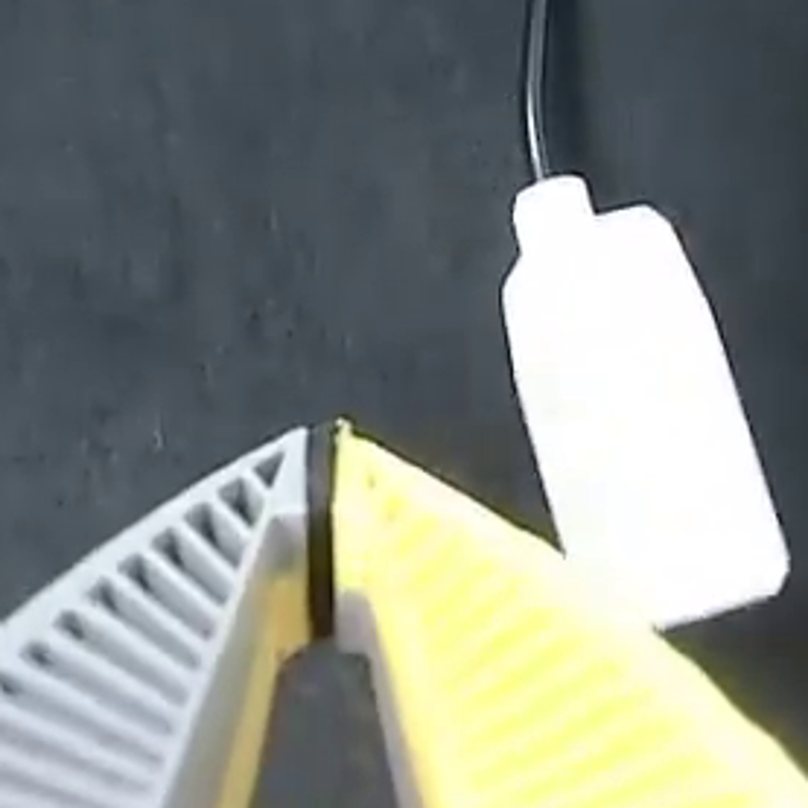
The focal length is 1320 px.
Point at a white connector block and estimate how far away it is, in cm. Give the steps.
Pixel: (643, 409)
Edge pixels: (557, 176), (697, 621)
Size in pixels = sqrt((697 - 557)**2 + (621 - 176)**2) = 467 px
True size ~ 5.9 cm
Depth = focal length * true size / size in pixels = 1320 * 5.9 / 467 = 16.7 cm
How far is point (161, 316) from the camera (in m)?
0.190
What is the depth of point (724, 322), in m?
0.191
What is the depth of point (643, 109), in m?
0.199
